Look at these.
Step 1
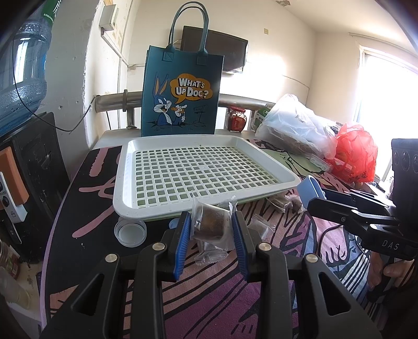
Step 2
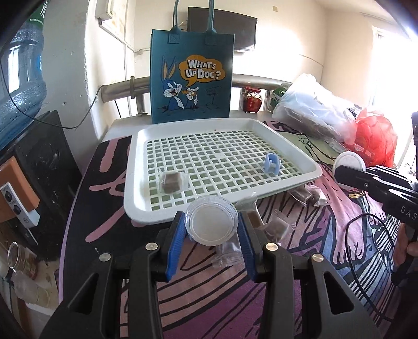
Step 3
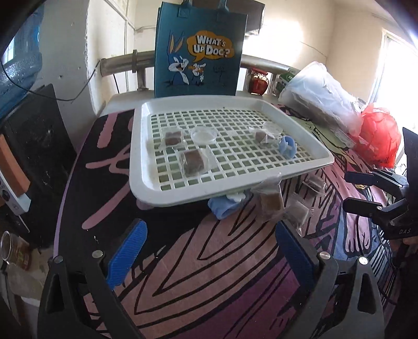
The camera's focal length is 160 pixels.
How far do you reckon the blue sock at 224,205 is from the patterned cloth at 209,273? 67 millimeters
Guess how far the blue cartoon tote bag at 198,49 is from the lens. 349 millimeters
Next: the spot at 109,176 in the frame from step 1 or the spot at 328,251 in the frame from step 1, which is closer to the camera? The spot at 328,251 in the frame from step 1
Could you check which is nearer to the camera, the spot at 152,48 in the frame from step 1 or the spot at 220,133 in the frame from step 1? The spot at 152,48 in the frame from step 1
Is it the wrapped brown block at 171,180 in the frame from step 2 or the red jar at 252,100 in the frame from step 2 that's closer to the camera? The wrapped brown block
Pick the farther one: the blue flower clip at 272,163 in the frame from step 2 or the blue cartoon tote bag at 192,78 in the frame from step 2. The blue cartoon tote bag
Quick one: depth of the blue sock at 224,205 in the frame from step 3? 153 millimeters
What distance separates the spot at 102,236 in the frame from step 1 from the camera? 156 millimeters
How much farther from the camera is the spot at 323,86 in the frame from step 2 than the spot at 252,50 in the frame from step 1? 324 millimeters
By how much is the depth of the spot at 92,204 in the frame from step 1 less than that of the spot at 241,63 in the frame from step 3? 299 millimeters
